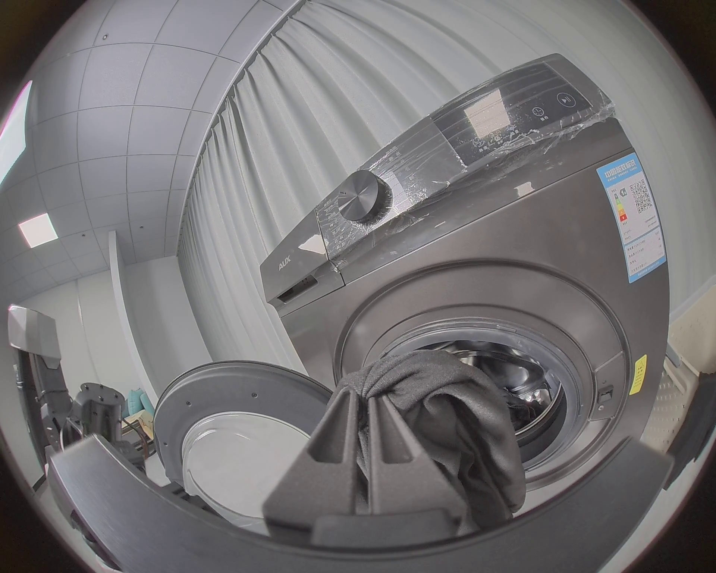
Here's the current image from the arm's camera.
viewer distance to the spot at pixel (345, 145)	29.8in
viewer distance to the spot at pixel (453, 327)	8.1in
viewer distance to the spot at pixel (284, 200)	40.1in
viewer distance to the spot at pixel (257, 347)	62.6in
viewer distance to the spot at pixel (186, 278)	117.6in
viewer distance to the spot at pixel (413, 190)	7.1in
